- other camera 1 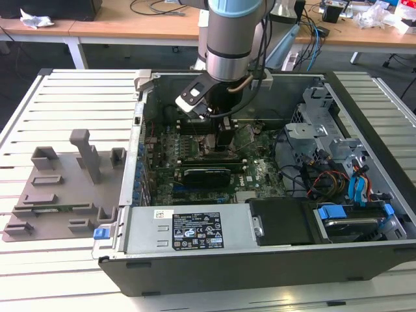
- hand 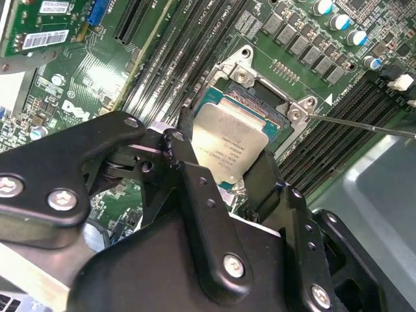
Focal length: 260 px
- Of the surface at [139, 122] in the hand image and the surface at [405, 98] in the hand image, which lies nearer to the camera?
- The surface at [139, 122] in the hand image
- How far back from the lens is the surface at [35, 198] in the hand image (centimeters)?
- 5.7 cm
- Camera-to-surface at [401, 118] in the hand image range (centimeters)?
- 18.0 cm
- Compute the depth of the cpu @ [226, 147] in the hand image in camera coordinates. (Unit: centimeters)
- 14.4 cm
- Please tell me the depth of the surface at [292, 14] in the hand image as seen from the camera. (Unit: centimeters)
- 15.2 cm
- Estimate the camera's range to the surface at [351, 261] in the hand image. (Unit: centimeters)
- 9.6 cm
